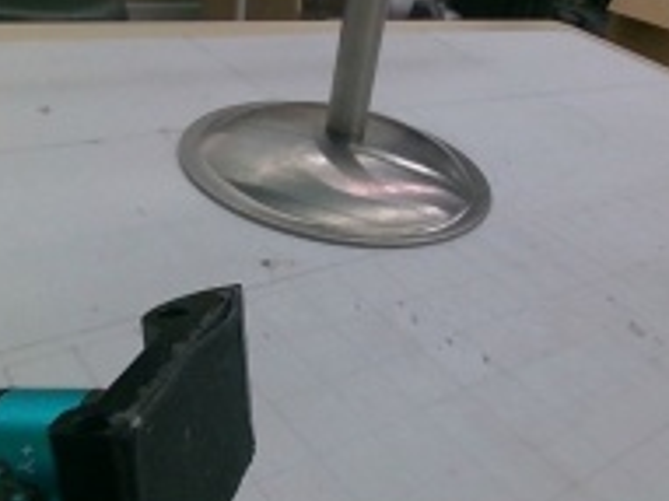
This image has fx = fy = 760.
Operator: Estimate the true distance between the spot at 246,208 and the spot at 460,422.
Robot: 13.4 cm
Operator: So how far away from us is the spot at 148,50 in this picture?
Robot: 46.9 cm
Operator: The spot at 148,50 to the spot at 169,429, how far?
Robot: 42.5 cm
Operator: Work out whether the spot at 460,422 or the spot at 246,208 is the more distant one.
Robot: The spot at 246,208
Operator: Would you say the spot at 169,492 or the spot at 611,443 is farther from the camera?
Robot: The spot at 611,443
